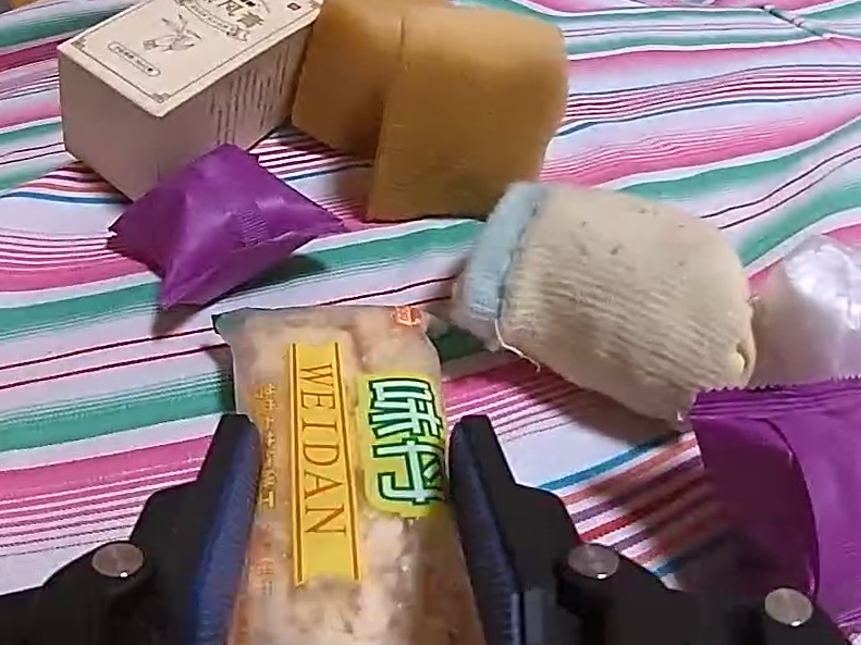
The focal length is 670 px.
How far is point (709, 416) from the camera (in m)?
0.112
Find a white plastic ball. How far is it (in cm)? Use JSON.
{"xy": [847, 301], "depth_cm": 12.7}
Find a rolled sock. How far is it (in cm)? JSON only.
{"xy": [607, 290], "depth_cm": 14.4}
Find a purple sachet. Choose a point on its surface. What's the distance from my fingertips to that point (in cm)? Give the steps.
Where the fingertips would meet: pixel (357, 439), depth ≈ 12.9 cm
Purple sachet: pixel (226, 225), depth ≈ 18.4 cm
Ahead = object depth - fingertip depth = 18.4 - 12.9 = 5.5 cm
Right of the fingertips ≈ -3.6 cm
Down from the fingertips ≈ -4.5 cm
Total distance = √(ahead² + right² + down²) = √(5.5² + (-3.6)² + (-4.5)²) = 8.0 cm
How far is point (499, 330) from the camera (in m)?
0.154
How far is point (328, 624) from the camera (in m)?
0.090
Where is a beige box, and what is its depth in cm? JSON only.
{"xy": [183, 73], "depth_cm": 20.7}
